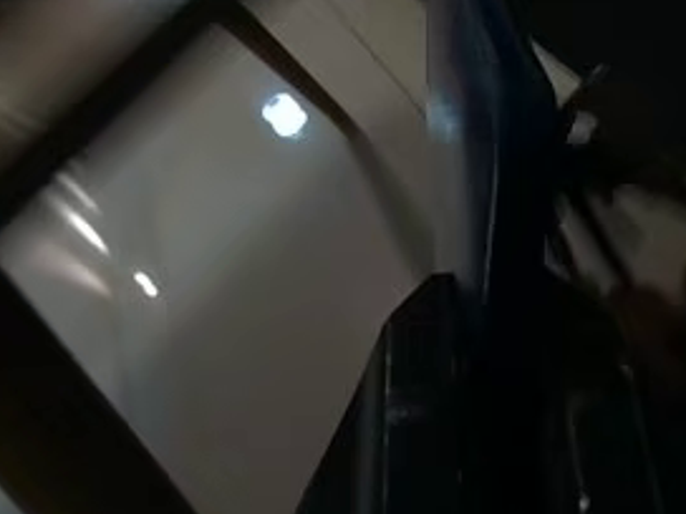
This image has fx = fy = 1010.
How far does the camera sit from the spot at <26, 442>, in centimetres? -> 37.2 cm
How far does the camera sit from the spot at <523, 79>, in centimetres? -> 8.0 cm
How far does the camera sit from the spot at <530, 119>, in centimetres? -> 7.9 cm
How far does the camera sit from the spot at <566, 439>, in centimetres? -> 7.4 cm
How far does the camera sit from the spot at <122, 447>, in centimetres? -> 40.4 cm
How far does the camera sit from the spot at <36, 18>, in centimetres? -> 30.0 cm
